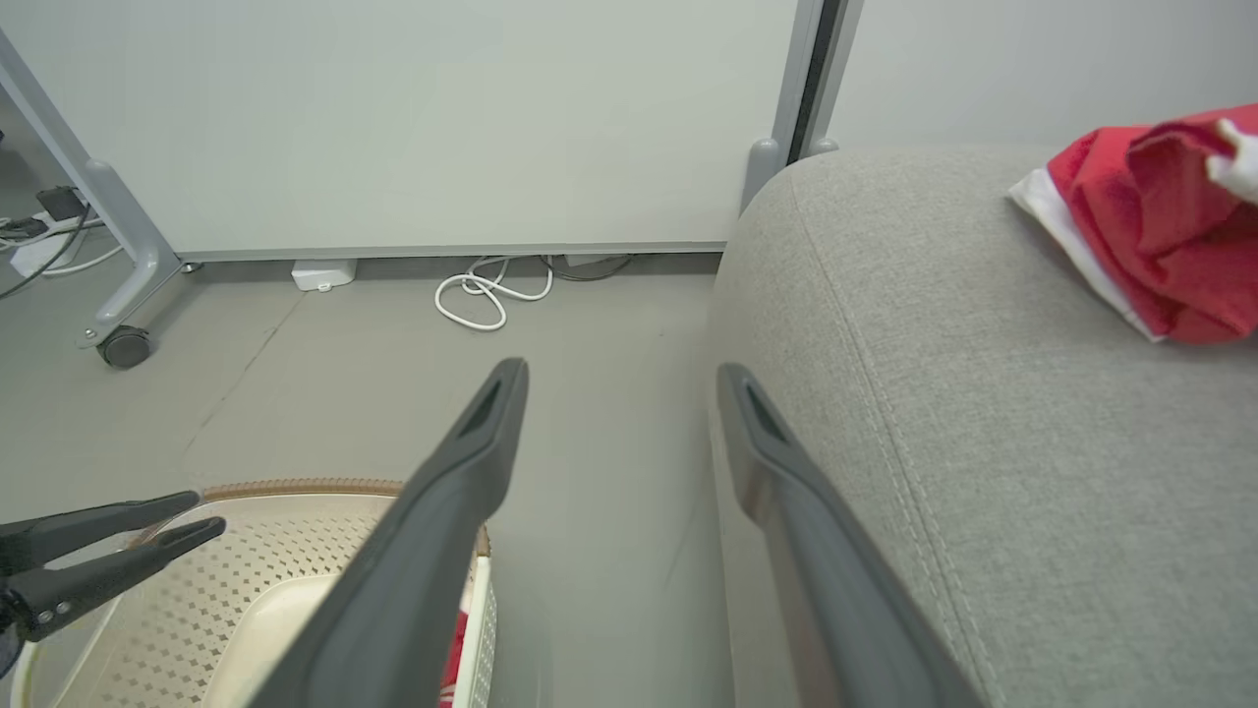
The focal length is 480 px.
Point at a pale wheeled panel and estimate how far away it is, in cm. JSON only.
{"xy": [443, 119], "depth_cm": 61.8}
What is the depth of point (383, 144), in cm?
64.0
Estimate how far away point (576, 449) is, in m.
0.588
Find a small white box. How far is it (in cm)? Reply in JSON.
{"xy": [325, 272], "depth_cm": 79.7}
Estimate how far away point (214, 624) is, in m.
0.408
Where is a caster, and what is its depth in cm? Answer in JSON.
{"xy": [125, 346], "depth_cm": 66.9}
